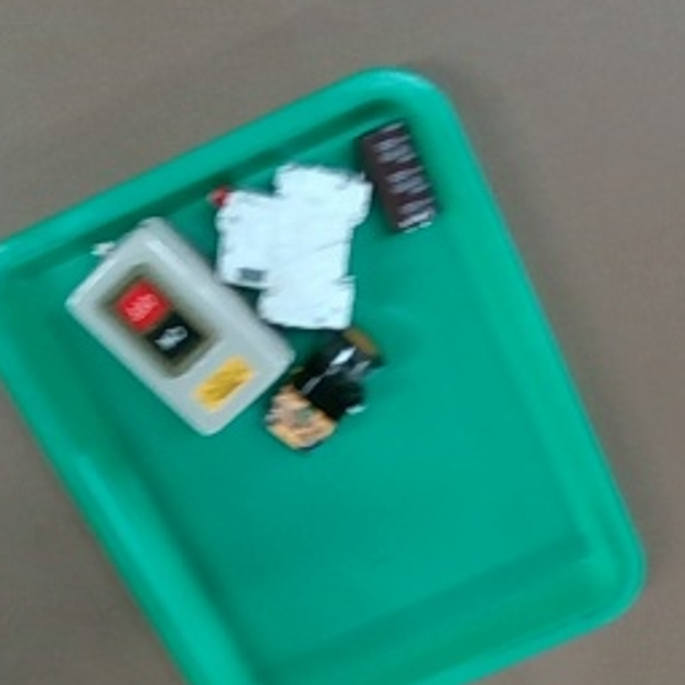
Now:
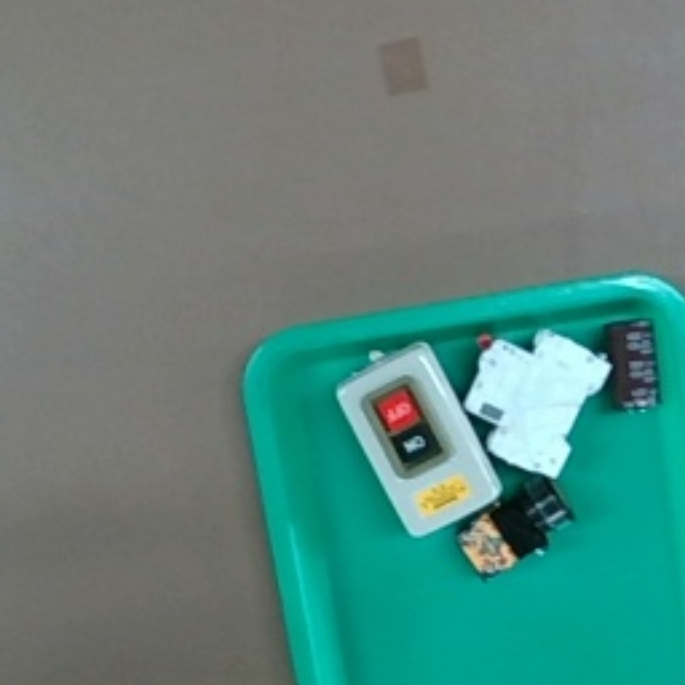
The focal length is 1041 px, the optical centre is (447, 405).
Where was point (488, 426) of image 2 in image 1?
[253, 292]
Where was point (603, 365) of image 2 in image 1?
[360, 188]
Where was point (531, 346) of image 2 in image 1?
[273, 189]
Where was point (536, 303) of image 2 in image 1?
[267, 137]
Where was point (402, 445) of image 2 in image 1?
[159, 342]
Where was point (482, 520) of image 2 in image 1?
[283, 393]
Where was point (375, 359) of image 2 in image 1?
[104, 254]
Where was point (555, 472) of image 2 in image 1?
[344, 321]
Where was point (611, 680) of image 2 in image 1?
[477, 515]
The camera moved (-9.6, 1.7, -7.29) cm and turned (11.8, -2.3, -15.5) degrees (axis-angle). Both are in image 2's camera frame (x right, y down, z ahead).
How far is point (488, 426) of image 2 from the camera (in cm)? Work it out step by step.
Same point in image 1: (253, 292)
Lens distortion: small
Without the rotation = (253, 292) rotated by (-11.8, 2.3, 15.5) degrees = (305, 463)
Disparity in x = 305 - 488 = -183 px
Pixels from centre = 305 - 447 = -142 px
Depth = (focal length * move right - pixels from centre * move ahead) / disparity = (1041 * (-9.6) - (-142) * (-7.29)) / (-183) = (-9993.6 - 1035.18) / (-183) = -11028.78 / (-183) = 60.3 cm
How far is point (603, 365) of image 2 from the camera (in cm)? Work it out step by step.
Same point in image 1: (360, 188)
Lens distortion: small
Without the rotation = (360, 188) rotated by (-11.8, 2.3, 15.5) degrees = (434, 394)
Disparity in x = 434 - 603 = -169 px
Pixels from centre = 434 - 447 = -13 px
Depth = (focal length * move right - pixels from centre * move ahead) / disparity = (1041 * (-9.6) - (-13) * (-7.29)) / (-169) = (-9993.6 - 94.77) / (-169) = -10088.37 / (-169) = 59.7 cm
